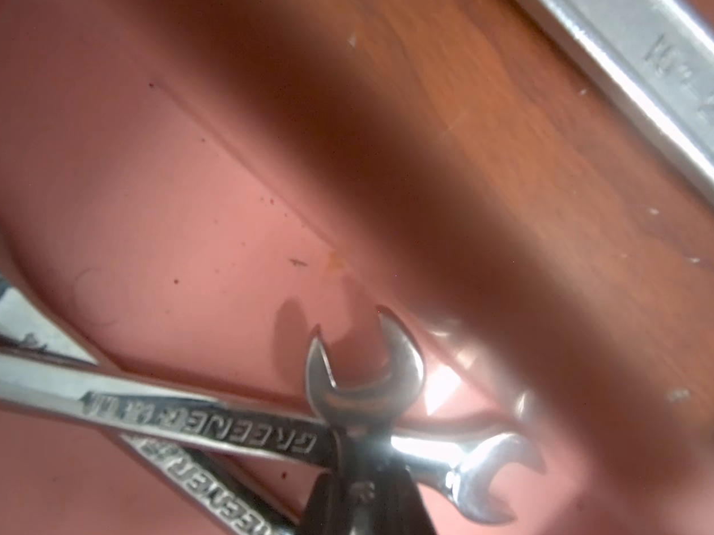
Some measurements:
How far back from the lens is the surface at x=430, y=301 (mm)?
93 mm.
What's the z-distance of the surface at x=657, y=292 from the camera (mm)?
98 mm.
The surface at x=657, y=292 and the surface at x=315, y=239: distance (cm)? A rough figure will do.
9 cm.
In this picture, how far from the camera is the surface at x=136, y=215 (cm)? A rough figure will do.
9 cm.
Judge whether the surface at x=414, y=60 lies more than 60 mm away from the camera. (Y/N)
Y.
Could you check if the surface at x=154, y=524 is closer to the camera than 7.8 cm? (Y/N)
N.
